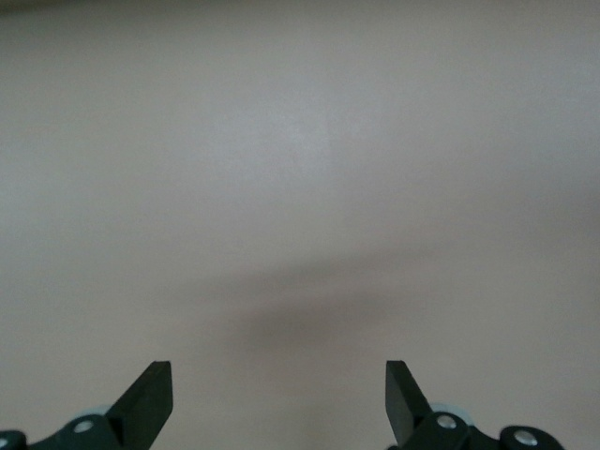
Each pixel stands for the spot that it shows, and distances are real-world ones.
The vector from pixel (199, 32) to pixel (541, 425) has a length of 85 cm.
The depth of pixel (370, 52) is 56 cm.
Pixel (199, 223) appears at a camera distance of 58 cm.
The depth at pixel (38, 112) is 56 cm.
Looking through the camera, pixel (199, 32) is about 55 cm away.
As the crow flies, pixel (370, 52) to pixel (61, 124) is 50 cm.
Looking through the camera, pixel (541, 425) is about 61 cm away.
